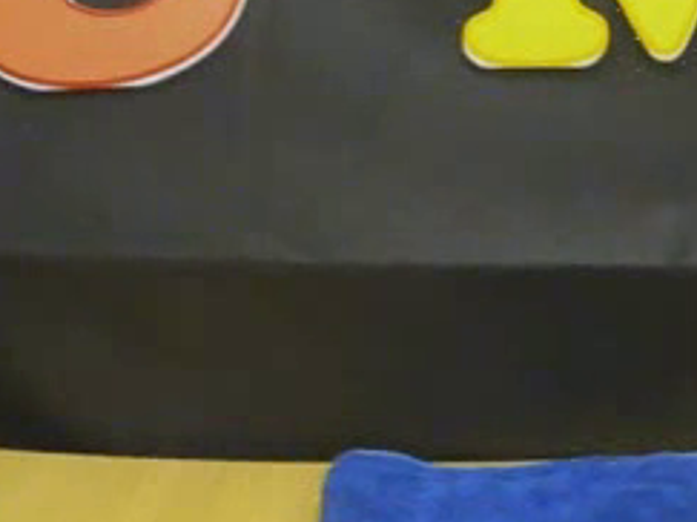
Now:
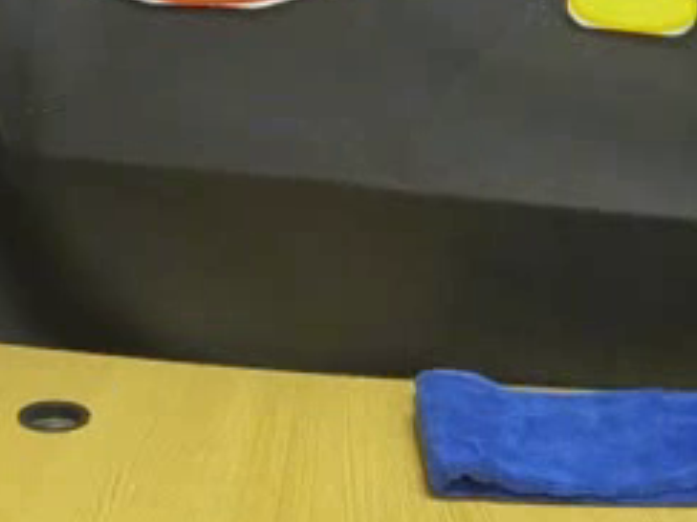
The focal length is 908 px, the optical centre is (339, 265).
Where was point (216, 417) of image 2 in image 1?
[122, 509]
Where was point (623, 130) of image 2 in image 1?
[540, 175]
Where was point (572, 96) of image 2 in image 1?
[480, 144]
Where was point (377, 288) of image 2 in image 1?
[294, 365]
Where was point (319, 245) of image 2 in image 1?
[230, 324]
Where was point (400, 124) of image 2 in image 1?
[299, 191]
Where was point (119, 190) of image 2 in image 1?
[28, 281]
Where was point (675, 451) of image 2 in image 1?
out of view
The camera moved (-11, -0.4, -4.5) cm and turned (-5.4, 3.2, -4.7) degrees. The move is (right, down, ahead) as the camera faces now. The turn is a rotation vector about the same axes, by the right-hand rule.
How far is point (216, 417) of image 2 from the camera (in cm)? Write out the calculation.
Same point in image 1: (122, 509)
Lens distortion: too large to triangulate
Estimated depth ≈ 65.7 cm
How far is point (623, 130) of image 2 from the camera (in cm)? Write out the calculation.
Same point in image 1: (540, 175)
Lens distortion: too large to triangulate
Estimated depth ≈ 70.0 cm
